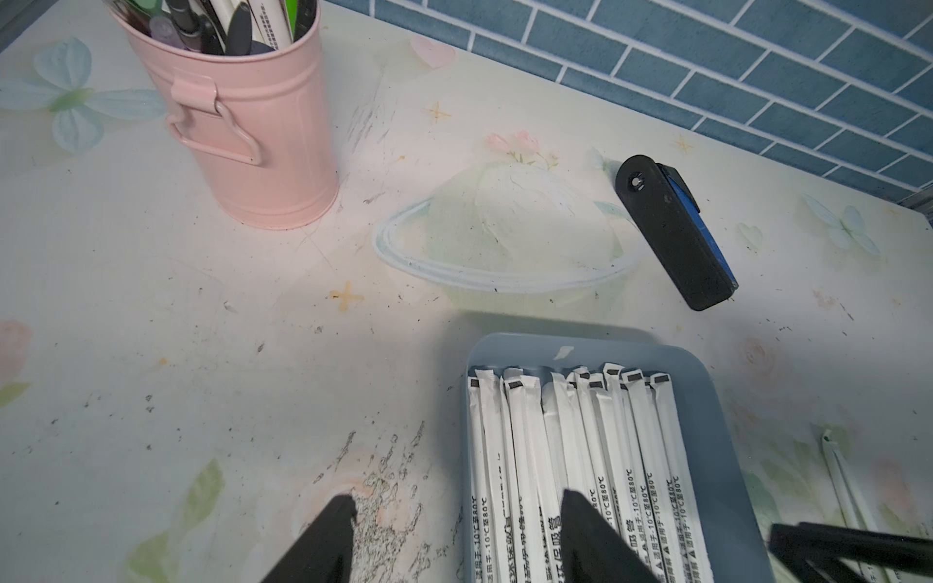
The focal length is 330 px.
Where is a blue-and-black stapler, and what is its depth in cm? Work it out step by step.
Location: (677, 237)
Edge pixels: (630, 157), (723, 301)
Size in pixels = √((723 - 630)² + (301 - 157)²) = 171 px
Actual size ≈ 15.8 cm
Depth = focal length · actual size / size in pixels = 330 · 15.8 / 171 = 30.5 cm
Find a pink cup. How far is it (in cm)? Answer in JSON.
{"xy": [242, 127], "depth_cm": 17.3}
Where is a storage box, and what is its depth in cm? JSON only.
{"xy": [707, 384], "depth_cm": 23.8}
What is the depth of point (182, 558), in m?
0.167
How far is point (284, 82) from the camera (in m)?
0.166
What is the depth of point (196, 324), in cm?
20.9
